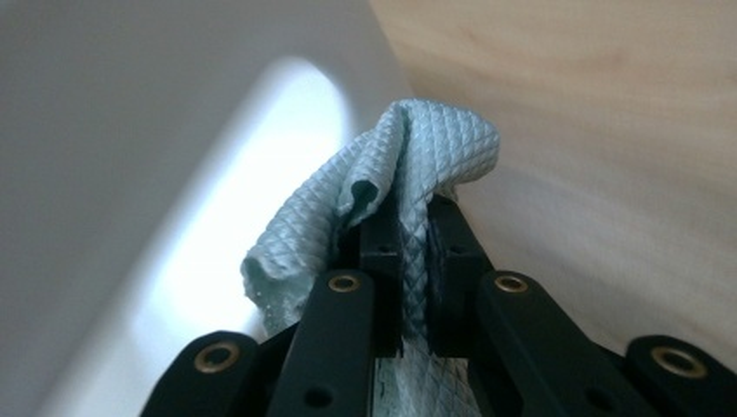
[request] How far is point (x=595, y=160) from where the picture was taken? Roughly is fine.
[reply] The camera is 15 centimeters from point (x=595, y=160).
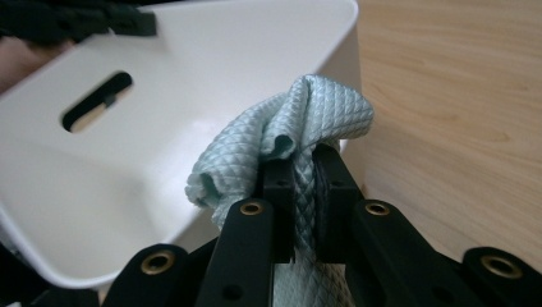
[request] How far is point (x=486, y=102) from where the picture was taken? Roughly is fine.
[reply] The camera is 26 centimeters from point (x=486, y=102).
